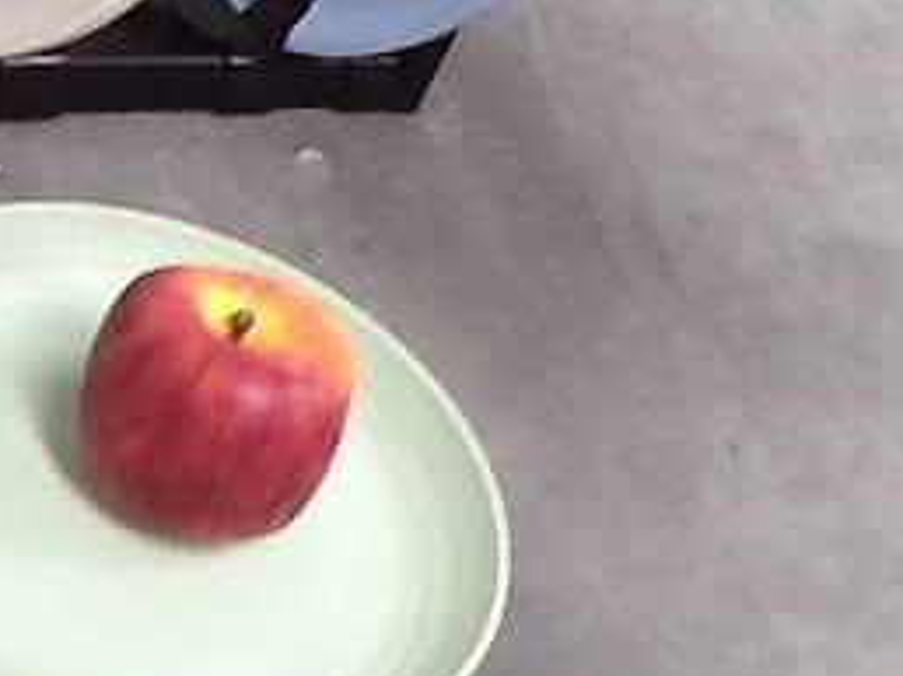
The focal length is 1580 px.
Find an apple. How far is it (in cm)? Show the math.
Location: (218, 380)
Endpoints: (179, 537), (245, 275)
Apparent span = sqrt((245 - 179)^2 + (537 - 275)^2) = 270 px
Actual span: about 7.4 cm
Depth = focal length * actual span / apparent span = 1580 * 7.4 / 270 = 43.3 cm
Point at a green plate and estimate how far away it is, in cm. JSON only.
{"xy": [295, 646], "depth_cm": 45.1}
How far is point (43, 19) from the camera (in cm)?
48.7
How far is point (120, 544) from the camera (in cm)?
44.2
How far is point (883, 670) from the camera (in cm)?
60.0
